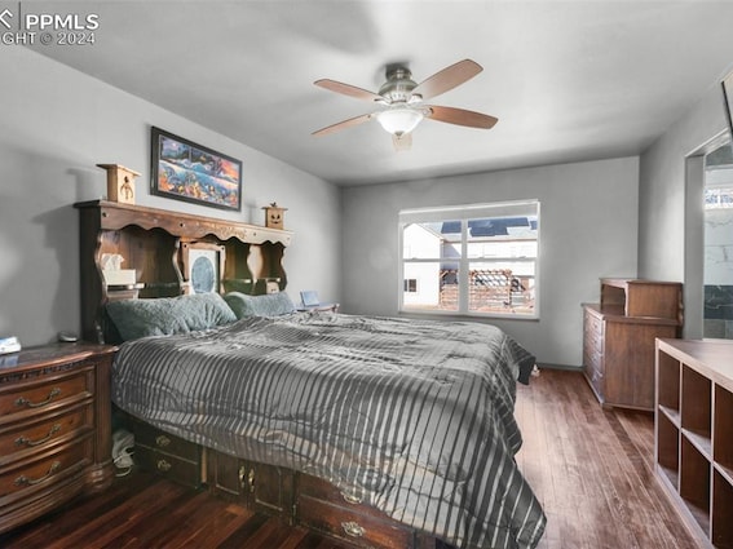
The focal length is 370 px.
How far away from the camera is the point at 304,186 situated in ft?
16.7

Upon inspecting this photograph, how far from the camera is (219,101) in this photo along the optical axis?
293 centimetres

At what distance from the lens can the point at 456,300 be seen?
5.54 metres

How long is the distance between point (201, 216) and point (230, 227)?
0.33 m

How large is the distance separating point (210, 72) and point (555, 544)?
3356 millimetres

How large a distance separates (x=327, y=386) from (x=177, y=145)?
8.73ft

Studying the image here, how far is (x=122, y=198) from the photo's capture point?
2528 mm

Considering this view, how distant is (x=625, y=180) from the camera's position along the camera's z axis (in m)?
4.62

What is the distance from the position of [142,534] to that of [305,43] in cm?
272

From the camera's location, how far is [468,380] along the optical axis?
1645 mm

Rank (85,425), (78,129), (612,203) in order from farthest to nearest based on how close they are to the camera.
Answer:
(612,203)
(78,129)
(85,425)

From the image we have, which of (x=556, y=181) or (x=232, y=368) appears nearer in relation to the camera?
(x=232, y=368)

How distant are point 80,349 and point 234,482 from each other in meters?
1.17

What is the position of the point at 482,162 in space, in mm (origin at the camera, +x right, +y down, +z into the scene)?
(1439, -1400, 4714)

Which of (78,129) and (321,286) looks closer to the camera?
(78,129)

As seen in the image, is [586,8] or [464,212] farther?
[464,212]

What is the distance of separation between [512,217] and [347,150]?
97.9 inches

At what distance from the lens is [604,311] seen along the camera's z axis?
4.01m

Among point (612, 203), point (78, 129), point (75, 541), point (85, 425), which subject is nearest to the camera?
point (75, 541)

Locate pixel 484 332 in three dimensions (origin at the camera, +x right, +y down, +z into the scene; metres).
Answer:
(0.86, 0.43, 2.78)

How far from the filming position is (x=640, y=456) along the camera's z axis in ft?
8.69

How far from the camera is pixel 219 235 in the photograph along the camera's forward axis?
3351 mm

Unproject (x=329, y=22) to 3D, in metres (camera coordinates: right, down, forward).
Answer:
(-0.20, -1.35, 1.99)
